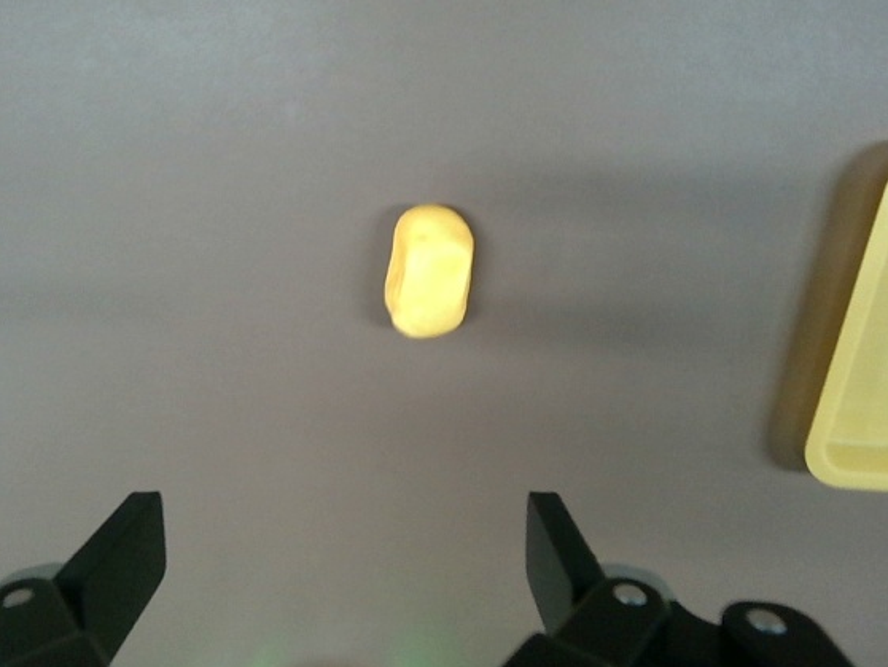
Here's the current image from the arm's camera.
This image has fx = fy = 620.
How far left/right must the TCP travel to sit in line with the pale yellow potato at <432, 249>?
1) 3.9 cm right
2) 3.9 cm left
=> 1
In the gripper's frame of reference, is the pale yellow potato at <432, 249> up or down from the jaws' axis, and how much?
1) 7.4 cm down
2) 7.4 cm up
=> 2
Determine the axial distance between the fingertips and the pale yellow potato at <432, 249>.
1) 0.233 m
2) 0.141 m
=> 1
